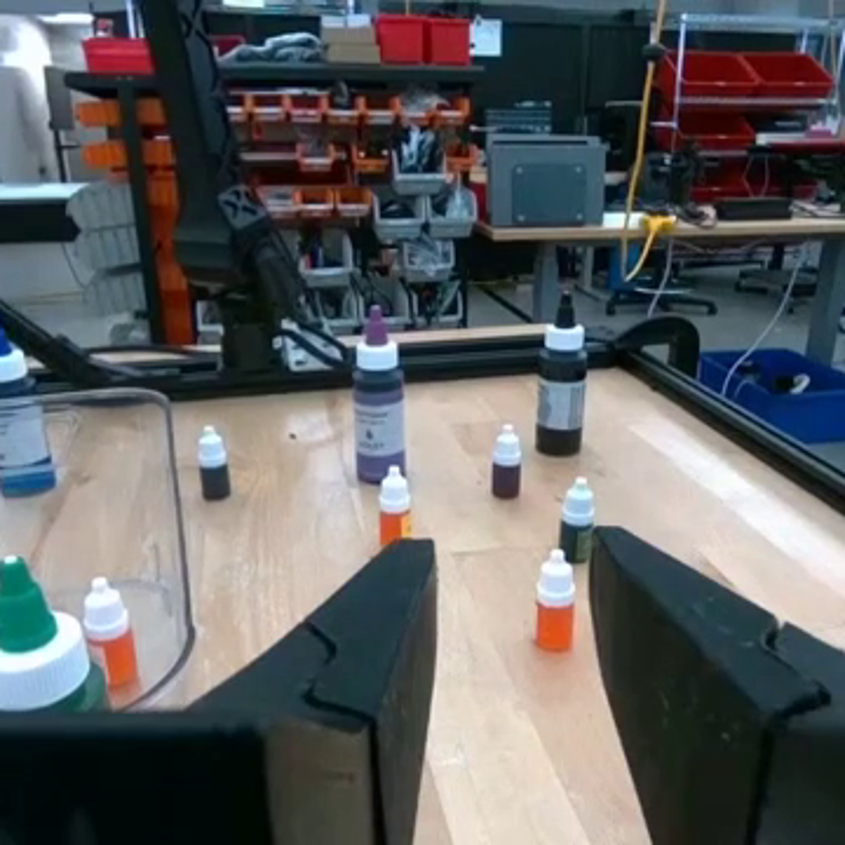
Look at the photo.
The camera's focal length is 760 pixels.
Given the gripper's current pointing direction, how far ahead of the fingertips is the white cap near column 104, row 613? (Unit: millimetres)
Roughly 174 millimetres ahead of the tips.
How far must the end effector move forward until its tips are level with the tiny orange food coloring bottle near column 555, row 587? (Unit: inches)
Around 8.2 inches to go.
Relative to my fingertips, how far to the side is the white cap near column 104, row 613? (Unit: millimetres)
152 millimetres to the left or so.
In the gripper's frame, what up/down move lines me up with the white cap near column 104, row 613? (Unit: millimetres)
Move the gripper 130 millimetres down.
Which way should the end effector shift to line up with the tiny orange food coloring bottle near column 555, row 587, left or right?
Right.
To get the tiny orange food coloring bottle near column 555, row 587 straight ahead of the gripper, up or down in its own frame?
Move the gripper down.
